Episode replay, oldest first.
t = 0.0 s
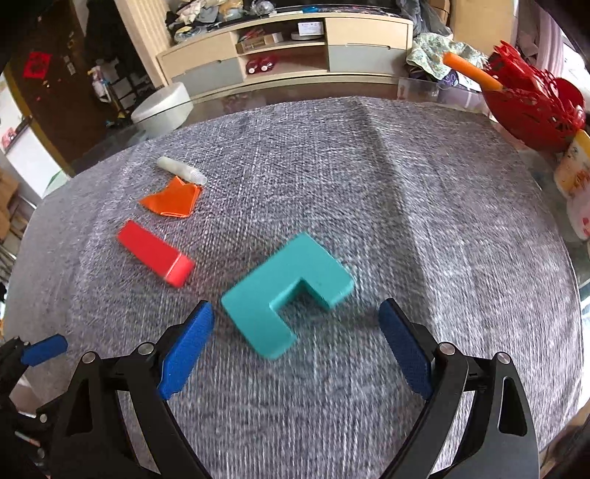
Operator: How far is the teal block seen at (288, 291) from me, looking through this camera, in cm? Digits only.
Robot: 11.1
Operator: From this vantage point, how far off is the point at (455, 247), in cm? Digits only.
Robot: 12.7
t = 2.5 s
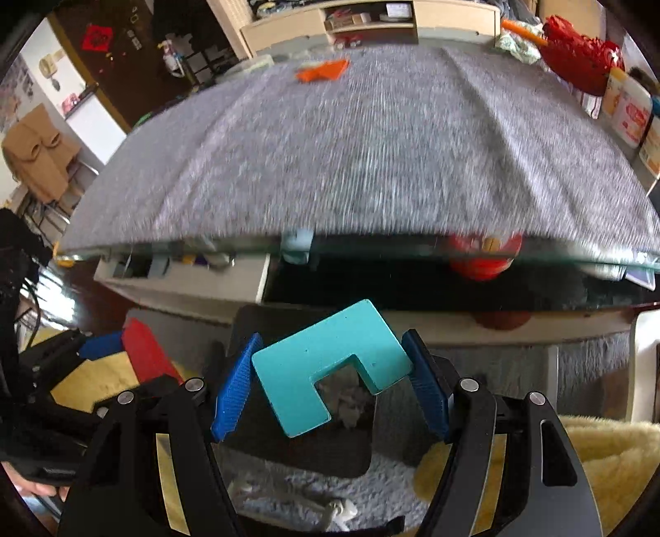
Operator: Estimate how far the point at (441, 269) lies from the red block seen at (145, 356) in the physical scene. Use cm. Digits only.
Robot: 32.2
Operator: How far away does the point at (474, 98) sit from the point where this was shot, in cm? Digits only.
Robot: 18.2
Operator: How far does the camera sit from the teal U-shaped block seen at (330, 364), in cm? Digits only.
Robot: 9.9
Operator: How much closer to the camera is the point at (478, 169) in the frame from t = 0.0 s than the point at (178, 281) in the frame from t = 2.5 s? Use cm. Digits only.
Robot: 22.5
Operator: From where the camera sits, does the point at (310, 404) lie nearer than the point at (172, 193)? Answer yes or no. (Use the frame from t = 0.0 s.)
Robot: yes
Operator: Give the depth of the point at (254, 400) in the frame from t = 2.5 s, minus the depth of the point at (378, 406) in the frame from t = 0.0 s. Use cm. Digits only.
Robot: 18.0
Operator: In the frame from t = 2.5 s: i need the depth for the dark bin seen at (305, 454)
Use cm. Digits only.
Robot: 22.6
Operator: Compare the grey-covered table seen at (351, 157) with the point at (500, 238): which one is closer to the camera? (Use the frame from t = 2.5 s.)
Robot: point at (500, 238)
